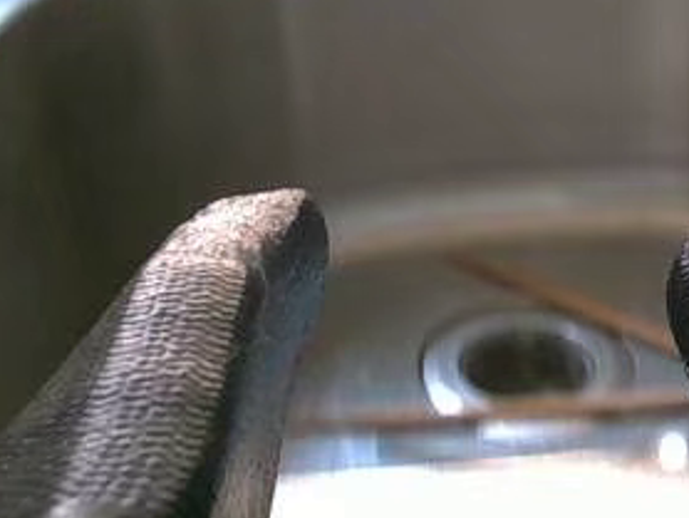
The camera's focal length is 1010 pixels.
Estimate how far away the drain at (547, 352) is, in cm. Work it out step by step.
Real size ≈ 10.0 cm
Endpoints: (421, 370), (618, 343)
Apparent size = √((618 − 421)² + (370 − 343)²) = 199 px
Distance from the camera = focal length × real size ÷ apparent size = 1010 × 10.0 ÷ 199 = 50.8 cm
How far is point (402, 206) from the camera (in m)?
0.587
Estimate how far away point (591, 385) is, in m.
0.487
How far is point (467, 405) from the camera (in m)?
0.478
